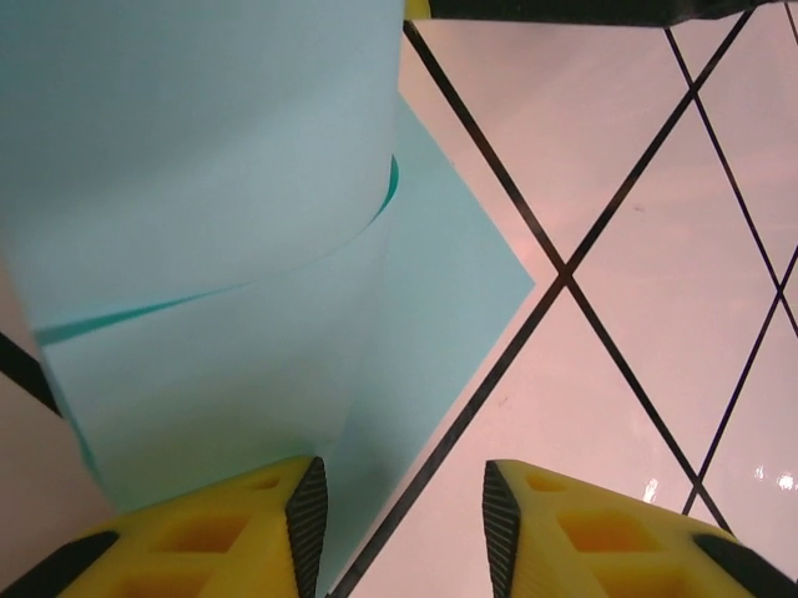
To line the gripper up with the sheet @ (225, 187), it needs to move 3.1 cm left.
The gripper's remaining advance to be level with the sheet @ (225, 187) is 1.4 cm.
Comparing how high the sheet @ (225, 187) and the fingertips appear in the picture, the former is higher.
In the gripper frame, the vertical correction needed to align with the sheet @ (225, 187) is 5.3 cm up.
